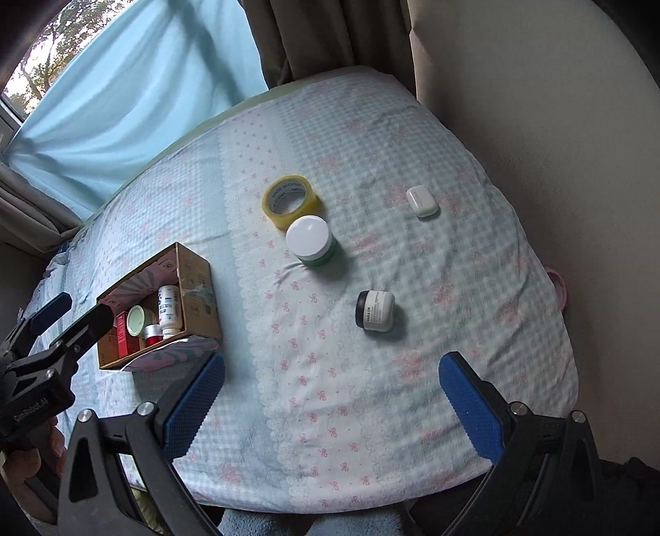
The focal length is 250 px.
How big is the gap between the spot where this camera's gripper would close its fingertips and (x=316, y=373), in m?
0.252

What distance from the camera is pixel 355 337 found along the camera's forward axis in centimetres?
36.5

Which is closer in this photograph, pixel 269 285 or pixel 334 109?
pixel 269 285

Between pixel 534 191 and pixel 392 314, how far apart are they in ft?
1.501

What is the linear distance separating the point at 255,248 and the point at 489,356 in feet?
1.419

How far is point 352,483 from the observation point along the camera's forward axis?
28.7 cm

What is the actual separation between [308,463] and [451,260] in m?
0.384

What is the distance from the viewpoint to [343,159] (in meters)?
0.461

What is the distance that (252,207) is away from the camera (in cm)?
47.8

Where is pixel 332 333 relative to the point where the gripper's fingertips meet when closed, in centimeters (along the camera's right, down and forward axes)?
(0.2, 4.1, 24.6)

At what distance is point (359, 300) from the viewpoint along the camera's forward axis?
1.096ft

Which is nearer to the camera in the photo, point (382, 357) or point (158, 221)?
point (382, 357)

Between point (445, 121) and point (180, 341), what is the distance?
0.907 metres

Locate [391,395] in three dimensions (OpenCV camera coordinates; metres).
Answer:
(0.085, 0.158, 0.321)

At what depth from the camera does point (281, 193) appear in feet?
1.511

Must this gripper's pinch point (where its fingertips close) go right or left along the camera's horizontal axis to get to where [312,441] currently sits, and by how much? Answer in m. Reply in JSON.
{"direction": "left", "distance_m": 0.028}

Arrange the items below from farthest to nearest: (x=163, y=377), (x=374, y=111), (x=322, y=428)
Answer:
(x=374, y=111), (x=163, y=377), (x=322, y=428)

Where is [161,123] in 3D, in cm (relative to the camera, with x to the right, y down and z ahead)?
(-70.4, -66.1, 72.0)

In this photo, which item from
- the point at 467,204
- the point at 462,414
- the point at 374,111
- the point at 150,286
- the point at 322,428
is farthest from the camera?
the point at 374,111

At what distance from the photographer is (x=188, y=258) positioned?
0.395 metres

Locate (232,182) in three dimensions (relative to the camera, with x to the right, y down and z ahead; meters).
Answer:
(-0.222, -0.226, 0.513)

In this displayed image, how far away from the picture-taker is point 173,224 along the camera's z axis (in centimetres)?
52.4

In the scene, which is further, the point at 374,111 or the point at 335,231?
the point at 374,111

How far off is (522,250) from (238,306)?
51.1cm

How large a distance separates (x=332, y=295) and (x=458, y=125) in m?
0.648

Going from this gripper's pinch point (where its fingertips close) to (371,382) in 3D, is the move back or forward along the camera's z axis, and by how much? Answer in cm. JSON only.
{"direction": "forward", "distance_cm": 20.5}

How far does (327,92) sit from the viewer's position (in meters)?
0.539
